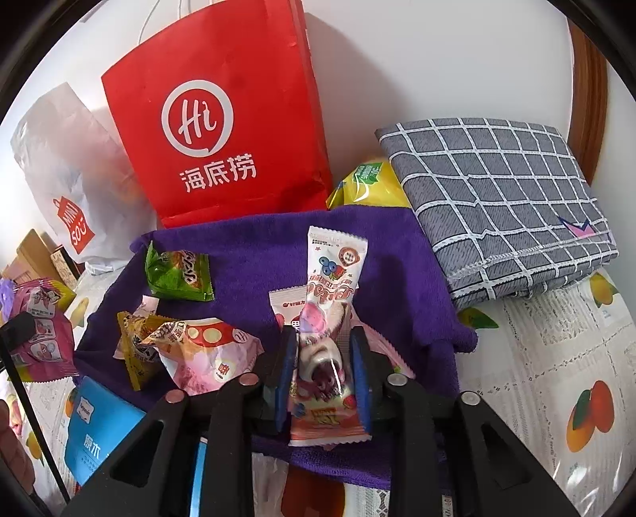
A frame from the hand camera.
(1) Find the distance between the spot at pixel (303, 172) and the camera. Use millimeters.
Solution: Around 228 millimeters.
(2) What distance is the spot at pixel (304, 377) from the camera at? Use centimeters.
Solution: Maybe 10.5 centimeters.
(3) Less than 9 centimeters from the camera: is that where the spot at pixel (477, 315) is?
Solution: Nope.
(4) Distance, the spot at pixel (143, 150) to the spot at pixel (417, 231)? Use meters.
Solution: It's about 0.302 meters.
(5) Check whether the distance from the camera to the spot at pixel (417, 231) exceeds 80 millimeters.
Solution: Yep.
